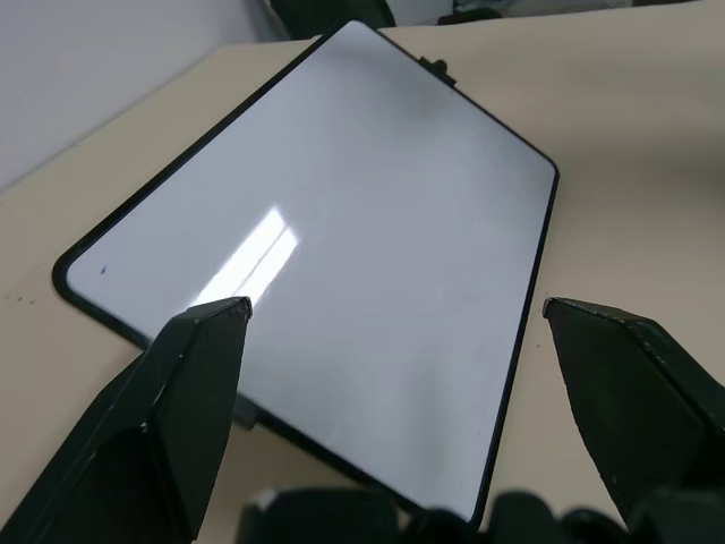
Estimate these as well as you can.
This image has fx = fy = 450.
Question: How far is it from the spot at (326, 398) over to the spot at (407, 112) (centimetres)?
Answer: 20.2 centimeters

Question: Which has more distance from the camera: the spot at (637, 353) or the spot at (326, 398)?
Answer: the spot at (326, 398)

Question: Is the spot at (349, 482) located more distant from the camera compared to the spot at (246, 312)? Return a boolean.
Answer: true

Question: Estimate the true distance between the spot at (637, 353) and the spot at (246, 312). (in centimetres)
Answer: 8.0 centimeters

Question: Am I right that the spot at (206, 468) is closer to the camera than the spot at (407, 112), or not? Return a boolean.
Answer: true

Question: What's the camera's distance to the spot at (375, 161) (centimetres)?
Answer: 26.1 centimeters

